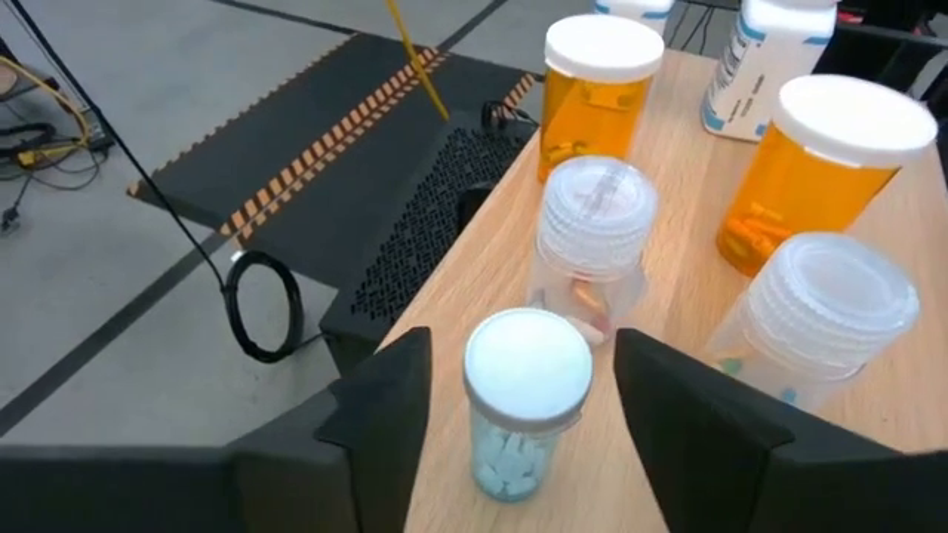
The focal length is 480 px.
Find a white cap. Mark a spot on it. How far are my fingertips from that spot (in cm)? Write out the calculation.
Where the fingertips would meet: at (522, 355), depth ≈ 11.0 cm
White cap: at (528, 399), depth ≈ 9.4 cm
Ahead = object depth − fingertip depth = 9.4 − 11.0 = -1.6 cm
Right of the fingertips ≈ 0.0 cm
Down from the fingertips ≈ 0.6 cm
Total distance = √(ahead² + right² + down²) = √((-1.6)² + 0.0² + 0.6²) = 1.7 cm
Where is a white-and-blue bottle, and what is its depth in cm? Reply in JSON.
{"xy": [772, 59], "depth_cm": 21.7}
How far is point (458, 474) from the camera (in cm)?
13.7
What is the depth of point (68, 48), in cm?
238.6
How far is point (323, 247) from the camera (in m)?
1.502
